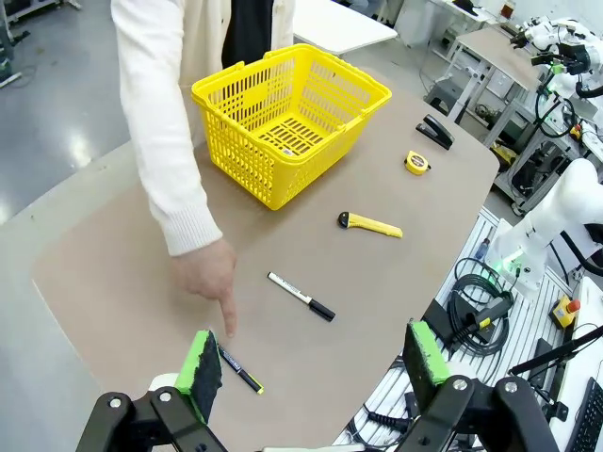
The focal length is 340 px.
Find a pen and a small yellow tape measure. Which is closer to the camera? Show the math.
Pen: at (321, 310), depth ≈ 57.6 cm
Small yellow tape measure: at (415, 162), depth ≈ 84.0 cm
Compare the depths: 57.6 < 84.0
Closer to the camera: pen
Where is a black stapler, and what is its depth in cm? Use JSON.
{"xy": [430, 127], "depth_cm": 94.2}
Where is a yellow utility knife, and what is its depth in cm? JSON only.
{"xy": [349, 220], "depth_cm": 68.7}
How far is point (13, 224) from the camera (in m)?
1.38
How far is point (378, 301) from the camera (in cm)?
62.1
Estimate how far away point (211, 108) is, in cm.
52.0
